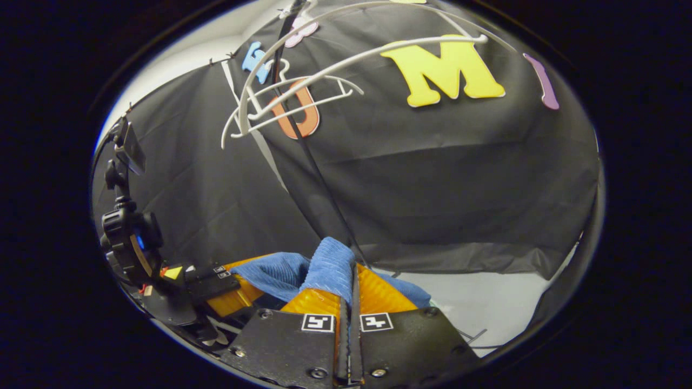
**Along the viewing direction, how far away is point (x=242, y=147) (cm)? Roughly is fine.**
The depth is 73 cm.

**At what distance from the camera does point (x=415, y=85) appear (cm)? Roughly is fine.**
Somewhere near 39 cm.

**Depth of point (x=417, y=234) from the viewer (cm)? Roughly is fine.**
It's about 79 cm away.

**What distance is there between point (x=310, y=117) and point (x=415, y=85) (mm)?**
Somewhere around 430 mm.

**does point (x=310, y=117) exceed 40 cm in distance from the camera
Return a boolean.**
True

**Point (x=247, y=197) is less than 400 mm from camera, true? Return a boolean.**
False

